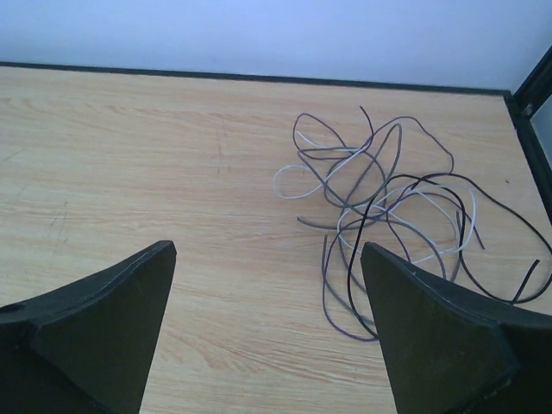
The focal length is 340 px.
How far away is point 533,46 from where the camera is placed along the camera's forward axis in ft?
1.47

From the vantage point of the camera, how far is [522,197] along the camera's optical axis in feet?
1.24

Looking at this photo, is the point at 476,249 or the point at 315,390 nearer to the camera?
the point at 315,390

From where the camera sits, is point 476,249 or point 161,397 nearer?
point 161,397

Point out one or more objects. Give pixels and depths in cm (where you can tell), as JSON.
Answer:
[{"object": "tabletop", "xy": [129, 155], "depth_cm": 41.6}, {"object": "wires", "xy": [388, 207]}]

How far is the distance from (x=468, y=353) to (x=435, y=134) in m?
0.41

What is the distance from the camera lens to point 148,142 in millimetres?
427

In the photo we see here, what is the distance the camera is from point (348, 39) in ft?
1.51

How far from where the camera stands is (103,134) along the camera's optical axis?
43.5 centimetres

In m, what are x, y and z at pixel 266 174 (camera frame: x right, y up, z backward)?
(-0.013, 0.040, -0.399)

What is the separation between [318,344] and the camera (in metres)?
0.30

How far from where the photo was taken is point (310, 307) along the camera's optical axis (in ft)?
1.04

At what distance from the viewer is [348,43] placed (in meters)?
0.47

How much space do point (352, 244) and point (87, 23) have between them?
47.9 cm

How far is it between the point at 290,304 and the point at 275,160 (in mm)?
174

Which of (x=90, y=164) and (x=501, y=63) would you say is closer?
(x=90, y=164)

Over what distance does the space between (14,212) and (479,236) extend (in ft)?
1.66

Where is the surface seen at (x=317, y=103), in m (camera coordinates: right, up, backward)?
(0.055, 0.145, -0.462)
